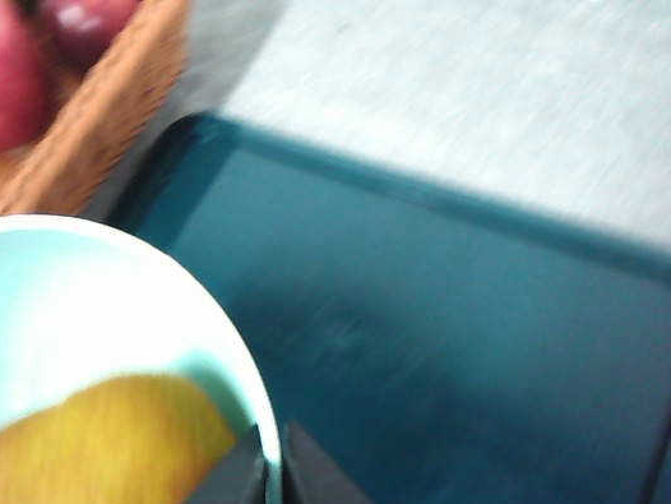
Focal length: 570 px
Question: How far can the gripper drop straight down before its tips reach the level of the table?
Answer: ~4.4 in

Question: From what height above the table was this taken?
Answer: ~9.3 in

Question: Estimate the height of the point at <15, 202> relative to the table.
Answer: ~2.3 in

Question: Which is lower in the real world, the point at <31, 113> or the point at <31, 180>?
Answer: the point at <31, 113>

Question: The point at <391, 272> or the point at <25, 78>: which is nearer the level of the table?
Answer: the point at <391, 272>

